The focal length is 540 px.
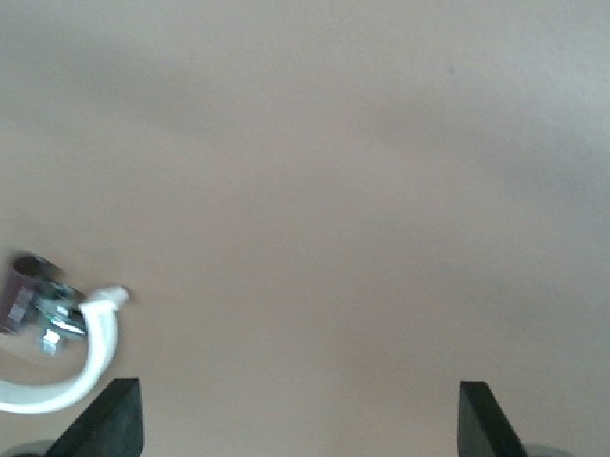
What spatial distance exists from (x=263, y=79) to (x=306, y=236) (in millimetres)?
122

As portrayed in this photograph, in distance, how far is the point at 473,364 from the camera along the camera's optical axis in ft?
1.47

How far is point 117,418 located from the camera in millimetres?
138

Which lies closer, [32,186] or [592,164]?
[592,164]

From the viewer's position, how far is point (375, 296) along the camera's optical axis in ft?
1.42

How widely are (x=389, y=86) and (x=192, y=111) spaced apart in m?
0.14

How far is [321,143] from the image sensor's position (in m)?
0.39

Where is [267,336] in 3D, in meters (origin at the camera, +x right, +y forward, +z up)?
(-0.031, 0.455, -0.090)

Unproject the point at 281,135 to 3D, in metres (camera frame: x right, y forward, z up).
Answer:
(-0.017, 0.388, 0.067)

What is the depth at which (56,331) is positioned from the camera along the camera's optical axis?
1.480ft

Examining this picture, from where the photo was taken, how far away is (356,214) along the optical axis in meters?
0.41

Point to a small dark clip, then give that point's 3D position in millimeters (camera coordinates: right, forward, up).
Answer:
(21,292), at (-219, 428, -49)

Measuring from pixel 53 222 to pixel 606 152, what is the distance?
0.42 meters

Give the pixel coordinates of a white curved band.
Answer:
(21, 397)

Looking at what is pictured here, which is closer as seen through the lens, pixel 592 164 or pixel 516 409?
pixel 592 164

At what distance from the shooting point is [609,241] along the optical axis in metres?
0.40

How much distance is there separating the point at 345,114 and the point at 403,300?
0.16 meters

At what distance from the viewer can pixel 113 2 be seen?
0.36 meters

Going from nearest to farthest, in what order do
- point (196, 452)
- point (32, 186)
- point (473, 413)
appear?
1. point (473, 413)
2. point (32, 186)
3. point (196, 452)
